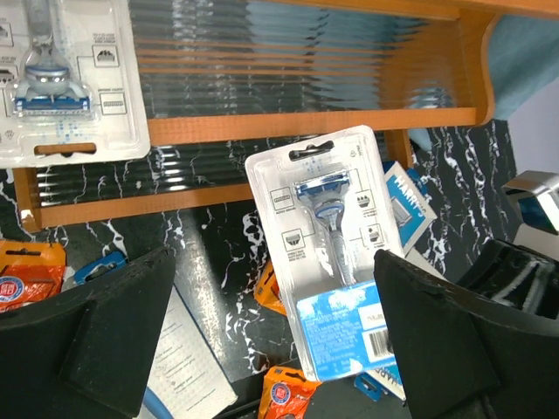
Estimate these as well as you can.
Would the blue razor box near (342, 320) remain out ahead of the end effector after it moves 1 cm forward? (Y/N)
Y
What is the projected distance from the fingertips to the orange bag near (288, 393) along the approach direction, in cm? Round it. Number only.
2
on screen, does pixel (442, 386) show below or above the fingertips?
below
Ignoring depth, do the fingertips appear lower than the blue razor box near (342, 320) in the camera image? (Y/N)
N
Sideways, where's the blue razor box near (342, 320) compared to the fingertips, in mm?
right 49
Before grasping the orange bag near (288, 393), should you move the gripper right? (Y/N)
Y
